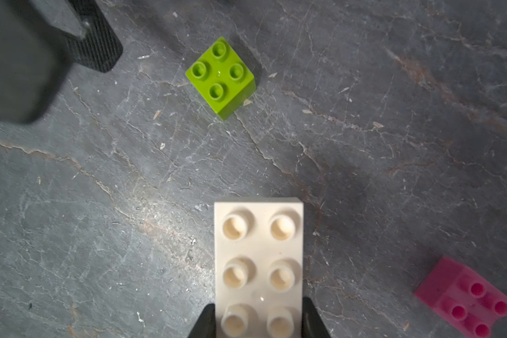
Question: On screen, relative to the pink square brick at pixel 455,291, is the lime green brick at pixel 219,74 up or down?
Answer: up

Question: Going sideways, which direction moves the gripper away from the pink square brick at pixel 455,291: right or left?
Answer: left

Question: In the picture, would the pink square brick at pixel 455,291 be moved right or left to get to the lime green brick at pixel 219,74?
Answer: left

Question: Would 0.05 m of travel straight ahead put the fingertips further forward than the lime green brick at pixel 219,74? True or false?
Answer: false

